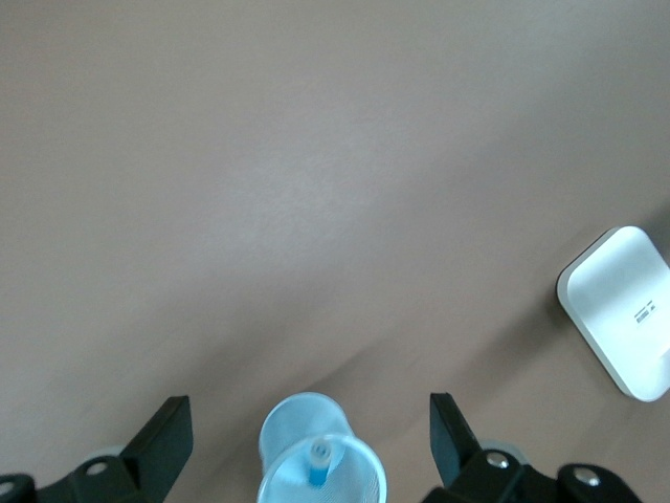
how far apart the marker located at column 319, row 464 and point column 344, row 29
Report lengths in millimeters.
375
closer one? the blue cup located at column 288, row 424 / the marker located at column 319, row 464
marker
What's the camera depth reading for the white flat block located at column 623, row 310? Report lengths in millimeters.
414
Check the photo: how much farther is point column 558, row 143 than point column 272, row 353? Report lengths in millimeters.
59
i need the depth for point column 252, row 311
Report lengths in millimeters.
363
For this image, determine the depth of point column 489, row 205. Report lengths in millimeters.
408
Under 700 mm from the camera, point column 306, row 206? True or false?
true
Is point column 236, row 56 less than 300 mm away from where the picture was taken? True or false?
false
